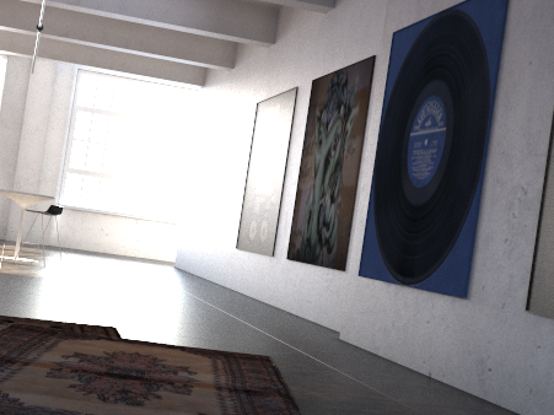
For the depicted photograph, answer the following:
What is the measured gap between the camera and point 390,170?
892 cm

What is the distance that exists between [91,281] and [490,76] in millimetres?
6820

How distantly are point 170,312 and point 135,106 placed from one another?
46.1 ft

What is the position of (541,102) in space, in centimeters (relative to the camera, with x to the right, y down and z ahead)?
(158, -63, 647)

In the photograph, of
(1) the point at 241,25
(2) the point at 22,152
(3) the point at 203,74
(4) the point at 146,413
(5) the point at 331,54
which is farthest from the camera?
(2) the point at 22,152

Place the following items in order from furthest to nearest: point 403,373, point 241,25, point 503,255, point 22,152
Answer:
point 22,152
point 241,25
point 403,373
point 503,255

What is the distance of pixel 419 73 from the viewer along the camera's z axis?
8.58 metres

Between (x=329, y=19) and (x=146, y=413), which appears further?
(x=329, y=19)

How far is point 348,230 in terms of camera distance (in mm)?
10553

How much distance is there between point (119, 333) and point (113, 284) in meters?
5.43

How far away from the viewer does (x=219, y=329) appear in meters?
8.85

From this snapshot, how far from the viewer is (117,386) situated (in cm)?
494

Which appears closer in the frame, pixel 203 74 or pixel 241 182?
pixel 241 182

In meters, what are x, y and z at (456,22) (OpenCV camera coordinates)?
(1.32, -1.36, 7.97)

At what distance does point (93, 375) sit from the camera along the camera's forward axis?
5.14m

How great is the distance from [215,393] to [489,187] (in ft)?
8.94

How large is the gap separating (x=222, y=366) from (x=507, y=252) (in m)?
1.87

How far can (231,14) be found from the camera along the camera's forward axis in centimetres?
1499

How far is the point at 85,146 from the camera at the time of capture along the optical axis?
913 inches

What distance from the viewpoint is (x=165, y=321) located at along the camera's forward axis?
29.4 ft

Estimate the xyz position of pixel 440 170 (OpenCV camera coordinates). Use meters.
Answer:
(1.18, -0.27, 7.84)

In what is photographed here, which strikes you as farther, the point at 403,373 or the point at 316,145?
the point at 316,145

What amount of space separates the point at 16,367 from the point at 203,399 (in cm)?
89
